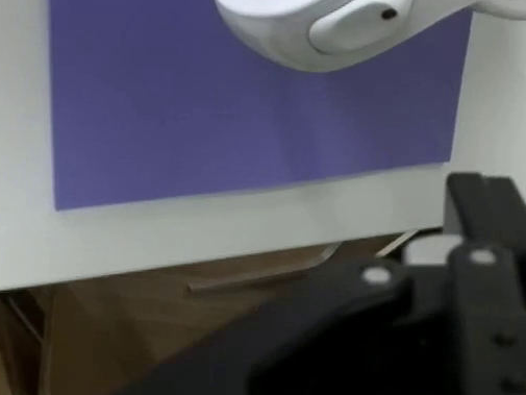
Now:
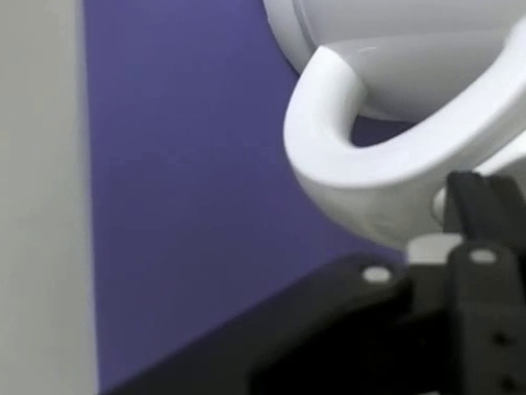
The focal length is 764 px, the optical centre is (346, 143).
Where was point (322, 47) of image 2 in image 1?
out of view
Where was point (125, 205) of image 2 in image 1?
[76, 17]
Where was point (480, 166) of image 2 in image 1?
[343, 7]
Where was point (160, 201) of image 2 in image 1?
[106, 17]
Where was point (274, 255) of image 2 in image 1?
[200, 70]
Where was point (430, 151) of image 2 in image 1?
out of view
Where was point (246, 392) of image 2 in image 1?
on the gripper
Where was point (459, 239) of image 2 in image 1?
on the gripper
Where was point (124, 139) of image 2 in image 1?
out of view
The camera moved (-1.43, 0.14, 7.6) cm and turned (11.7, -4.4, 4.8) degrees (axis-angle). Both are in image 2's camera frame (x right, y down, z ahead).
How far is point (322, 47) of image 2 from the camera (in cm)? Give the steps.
Match in image 1: out of view, so can't triangulate
Estimated depth ≈ 29.4 cm
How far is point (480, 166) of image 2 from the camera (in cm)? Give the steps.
Match in image 1: (343, 7)
Lens distortion: small
Corrected for the turn = (343, 7) rotated by (-11.7, 4.4, -4.8) degrees = (397, 162)
Disparity in x = 397 - 480 = -83 px
Pixels from centre = 397 - 346 = 51 px
Depth = (focal length × move right - pixels from centre × move ahead) / disparity = (764 × (-1.43) - 51 × 7.6) / (-83) = (-1092.52 - 387.6) / (-83) = -1480.12 / (-83) = 17.8 cm
